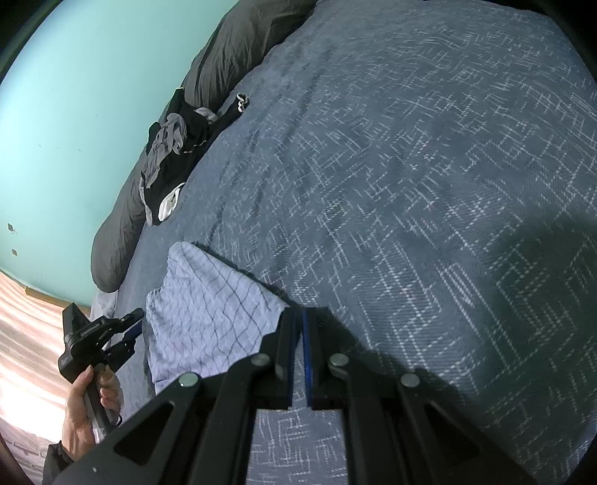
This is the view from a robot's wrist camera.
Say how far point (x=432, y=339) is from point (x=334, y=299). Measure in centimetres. 5.6 cm
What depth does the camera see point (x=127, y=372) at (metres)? 0.439 m
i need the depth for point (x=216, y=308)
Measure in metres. 0.191 m
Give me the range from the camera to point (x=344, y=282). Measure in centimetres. 11.8 cm
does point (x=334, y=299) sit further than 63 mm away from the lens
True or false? True
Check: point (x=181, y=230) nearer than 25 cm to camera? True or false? False
